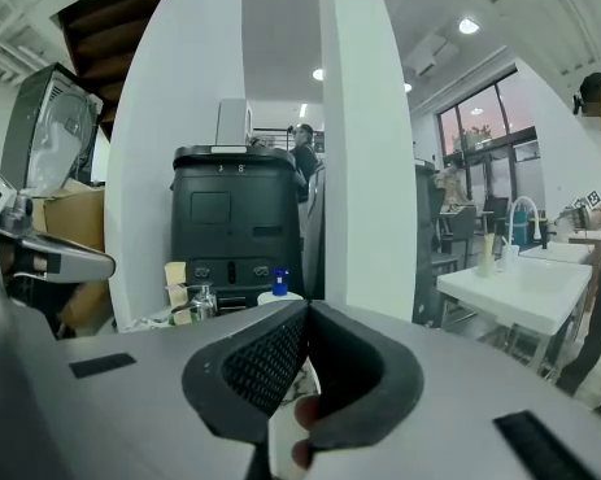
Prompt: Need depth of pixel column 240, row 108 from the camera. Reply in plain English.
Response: The depth is 162.7 cm.

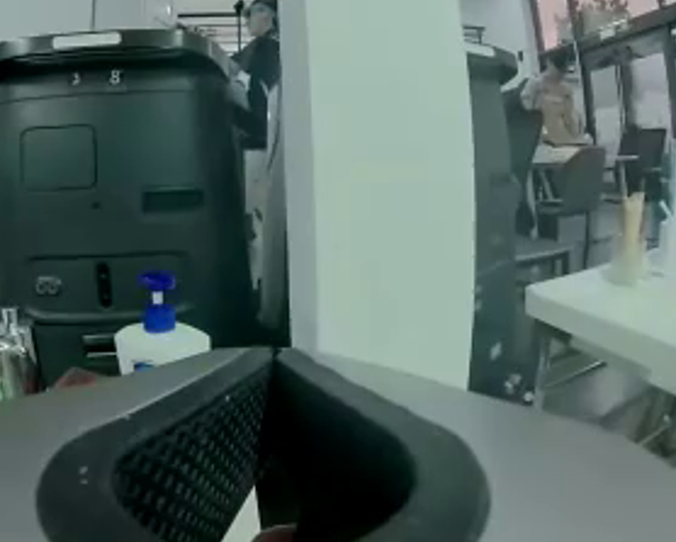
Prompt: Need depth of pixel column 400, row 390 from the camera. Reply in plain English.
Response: The depth is 9.7 cm.

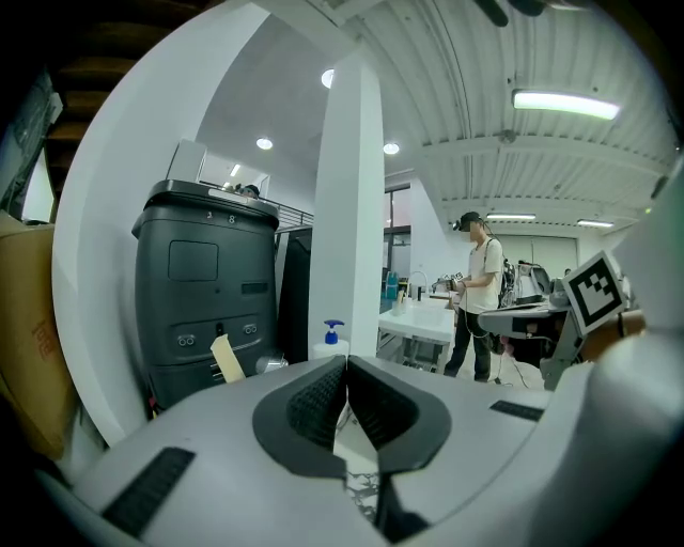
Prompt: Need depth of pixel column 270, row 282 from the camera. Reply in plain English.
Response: The depth is 65.9 cm.

